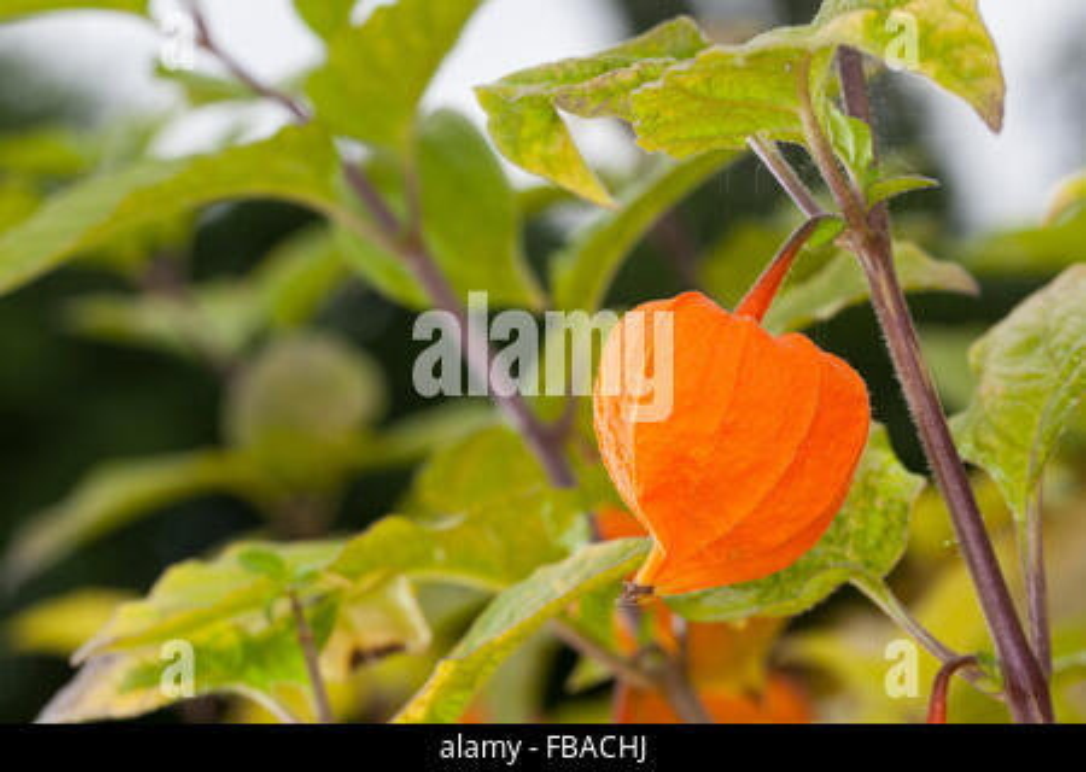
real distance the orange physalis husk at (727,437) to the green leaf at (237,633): 6 in.
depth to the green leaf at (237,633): 17 in.
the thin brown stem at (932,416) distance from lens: 13 in.
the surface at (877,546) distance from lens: 14 in.
